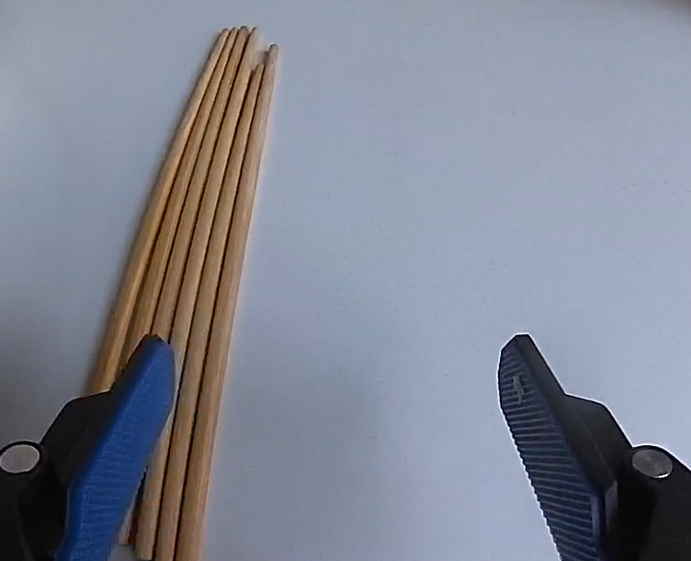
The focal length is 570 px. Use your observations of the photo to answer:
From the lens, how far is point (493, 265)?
0.625 feet

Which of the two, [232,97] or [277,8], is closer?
[232,97]

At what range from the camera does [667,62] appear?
223 millimetres

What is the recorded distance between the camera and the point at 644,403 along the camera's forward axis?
0.160 metres

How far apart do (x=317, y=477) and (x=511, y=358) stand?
80mm

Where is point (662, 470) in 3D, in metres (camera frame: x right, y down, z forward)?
(0.048, 0.031, 0.074)

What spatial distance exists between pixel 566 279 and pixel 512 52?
0.116 metres

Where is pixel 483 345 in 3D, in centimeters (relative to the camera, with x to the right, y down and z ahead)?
(4.4, 2.1, 17.8)

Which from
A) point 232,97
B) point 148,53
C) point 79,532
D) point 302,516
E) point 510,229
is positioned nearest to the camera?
point 79,532

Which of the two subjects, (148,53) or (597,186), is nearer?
(597,186)

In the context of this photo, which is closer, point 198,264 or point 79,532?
point 79,532

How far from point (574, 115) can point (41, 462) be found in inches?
8.72

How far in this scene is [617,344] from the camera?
0.560 feet

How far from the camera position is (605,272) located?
0.599 ft

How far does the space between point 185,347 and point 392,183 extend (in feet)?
0.318

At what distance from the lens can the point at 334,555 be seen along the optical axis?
0.154 meters

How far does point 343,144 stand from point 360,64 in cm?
4.8

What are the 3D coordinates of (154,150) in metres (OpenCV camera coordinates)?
(-0.085, -0.057, 0.237)

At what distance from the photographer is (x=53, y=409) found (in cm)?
18.6

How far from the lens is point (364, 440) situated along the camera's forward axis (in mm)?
170

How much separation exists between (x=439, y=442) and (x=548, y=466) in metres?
0.077

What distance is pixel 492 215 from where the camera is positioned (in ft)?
0.653

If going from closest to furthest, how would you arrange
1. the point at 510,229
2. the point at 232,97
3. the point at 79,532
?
1. the point at 79,532
2. the point at 510,229
3. the point at 232,97
